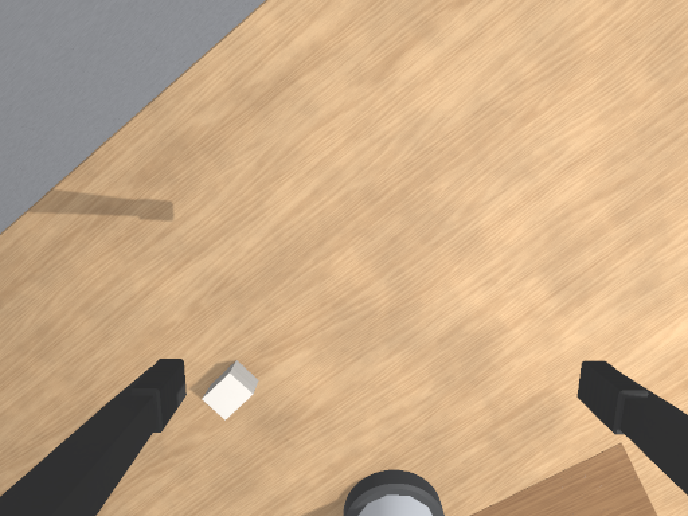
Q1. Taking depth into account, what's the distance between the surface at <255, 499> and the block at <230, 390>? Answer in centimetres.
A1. 12.3 centimetres.

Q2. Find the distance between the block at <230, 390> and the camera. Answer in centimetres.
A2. 34.5 centimetres.

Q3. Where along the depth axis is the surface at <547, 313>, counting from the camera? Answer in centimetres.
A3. 35.8 centimetres.

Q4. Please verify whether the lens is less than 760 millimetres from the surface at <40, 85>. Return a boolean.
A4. False

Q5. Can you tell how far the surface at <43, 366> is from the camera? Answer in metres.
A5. 0.365 metres.

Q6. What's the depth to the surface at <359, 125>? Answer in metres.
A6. 0.328 metres.

